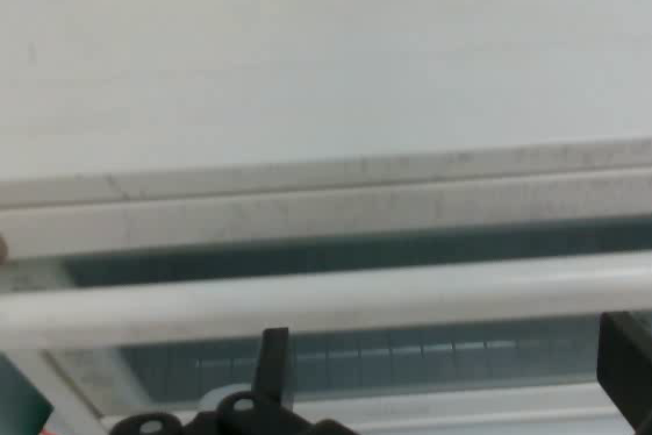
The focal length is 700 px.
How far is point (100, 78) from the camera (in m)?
0.281
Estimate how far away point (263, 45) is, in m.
0.287
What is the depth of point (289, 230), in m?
0.277
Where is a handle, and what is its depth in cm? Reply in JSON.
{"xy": [74, 319], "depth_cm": 24.7}
